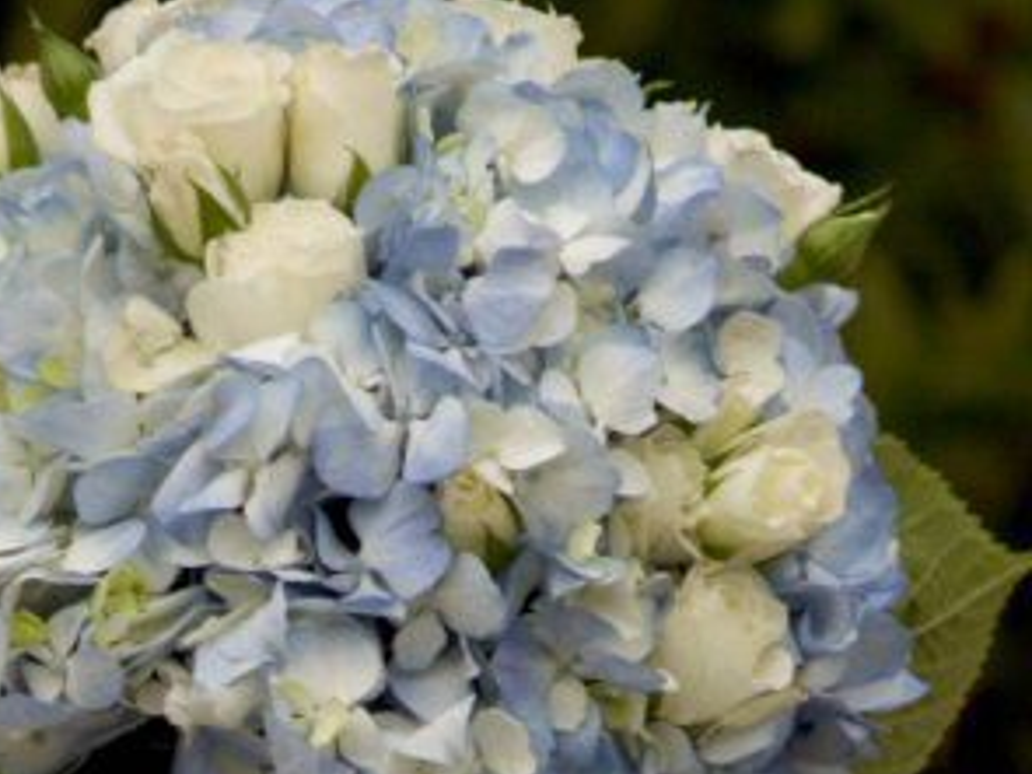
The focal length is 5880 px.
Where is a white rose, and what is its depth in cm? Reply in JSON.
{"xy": [201, 110], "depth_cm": 114.0}
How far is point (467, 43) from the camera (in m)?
1.182
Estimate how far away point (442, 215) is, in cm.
114.4
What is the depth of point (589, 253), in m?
1.143
